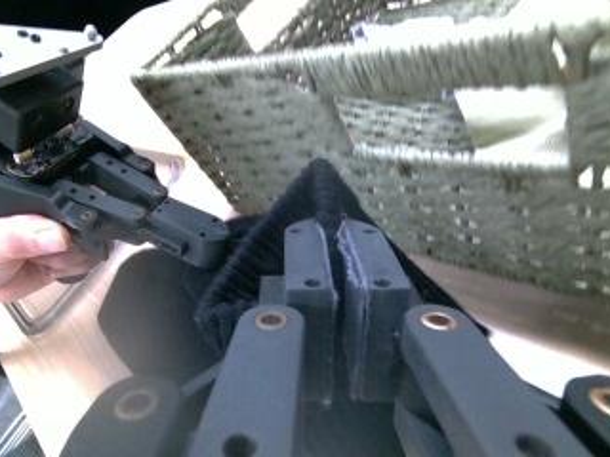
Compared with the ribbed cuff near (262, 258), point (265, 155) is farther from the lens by 93 millimetres.
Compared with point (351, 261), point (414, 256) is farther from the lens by 125 millimetres.
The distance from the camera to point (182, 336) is 257 millimetres.
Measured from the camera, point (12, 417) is 1285 millimetres away.
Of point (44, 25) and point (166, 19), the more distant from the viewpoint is point (44, 25).
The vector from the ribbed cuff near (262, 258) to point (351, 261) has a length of 47 millimetres.
